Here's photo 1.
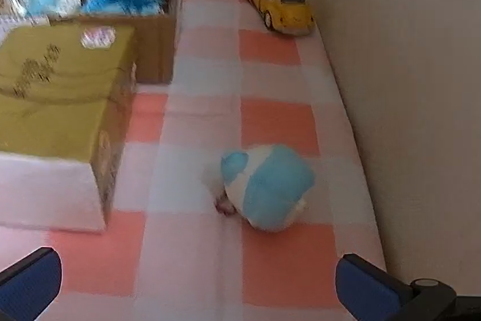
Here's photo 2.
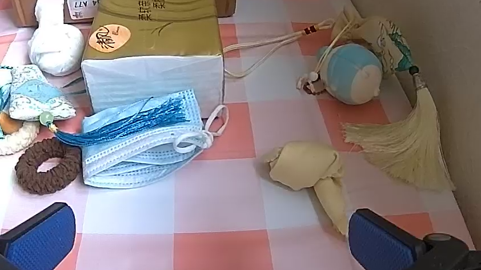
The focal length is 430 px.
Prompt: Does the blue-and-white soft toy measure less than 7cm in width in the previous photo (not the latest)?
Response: yes

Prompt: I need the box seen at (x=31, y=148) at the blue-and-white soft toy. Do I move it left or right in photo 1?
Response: right

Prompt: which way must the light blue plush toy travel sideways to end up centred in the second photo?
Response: left

